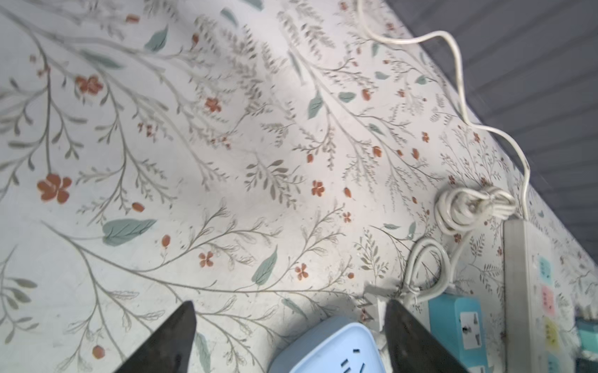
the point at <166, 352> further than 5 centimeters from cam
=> yep
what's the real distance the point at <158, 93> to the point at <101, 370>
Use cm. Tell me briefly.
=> Straight line: 18.9 centimeters.
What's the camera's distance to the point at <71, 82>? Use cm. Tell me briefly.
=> Its depth is about 16.7 centimeters.
